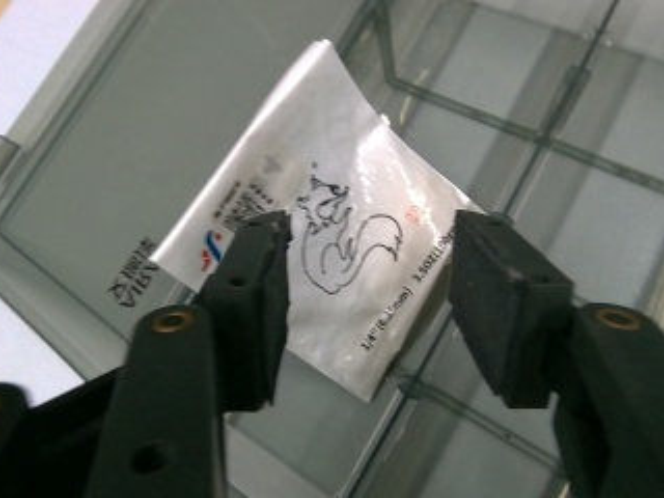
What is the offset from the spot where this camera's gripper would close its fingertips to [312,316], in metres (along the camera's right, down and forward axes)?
(-0.019, 0.014, 0.025)

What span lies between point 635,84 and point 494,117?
50 millimetres

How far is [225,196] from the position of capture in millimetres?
120

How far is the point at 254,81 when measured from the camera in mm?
188

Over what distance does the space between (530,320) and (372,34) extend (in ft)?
0.477

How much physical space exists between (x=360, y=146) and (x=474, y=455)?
0.103m

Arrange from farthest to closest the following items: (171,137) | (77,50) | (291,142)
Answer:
(77,50)
(171,137)
(291,142)

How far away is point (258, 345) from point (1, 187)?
7.28 inches

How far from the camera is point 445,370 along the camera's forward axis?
145 mm

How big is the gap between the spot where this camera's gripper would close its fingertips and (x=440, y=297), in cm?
4.7

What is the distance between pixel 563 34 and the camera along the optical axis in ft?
0.551

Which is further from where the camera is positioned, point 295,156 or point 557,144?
point 557,144

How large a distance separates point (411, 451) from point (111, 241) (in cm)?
13.8

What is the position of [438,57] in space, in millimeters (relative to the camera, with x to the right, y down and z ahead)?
(42, -76, 175)

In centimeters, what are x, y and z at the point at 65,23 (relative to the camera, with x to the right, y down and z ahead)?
(-13.3, -11.2, 22.4)

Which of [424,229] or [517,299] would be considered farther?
[424,229]

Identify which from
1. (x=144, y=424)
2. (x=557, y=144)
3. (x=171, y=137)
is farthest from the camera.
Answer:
(x=171, y=137)

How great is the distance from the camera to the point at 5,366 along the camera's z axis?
0.589 ft

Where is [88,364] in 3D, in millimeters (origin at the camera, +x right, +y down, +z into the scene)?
(-91, 43, 169)

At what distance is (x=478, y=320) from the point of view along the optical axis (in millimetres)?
94

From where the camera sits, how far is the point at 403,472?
14.0 cm

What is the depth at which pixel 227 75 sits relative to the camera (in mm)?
191

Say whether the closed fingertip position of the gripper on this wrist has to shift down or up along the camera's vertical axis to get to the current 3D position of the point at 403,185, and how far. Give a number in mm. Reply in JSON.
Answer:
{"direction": "up", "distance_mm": 27}

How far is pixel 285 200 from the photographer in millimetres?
132

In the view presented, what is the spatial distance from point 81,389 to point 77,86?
18.4 cm

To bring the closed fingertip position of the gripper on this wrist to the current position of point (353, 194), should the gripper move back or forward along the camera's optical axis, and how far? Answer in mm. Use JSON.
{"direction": "forward", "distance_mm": 29}

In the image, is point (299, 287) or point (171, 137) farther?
point (171, 137)
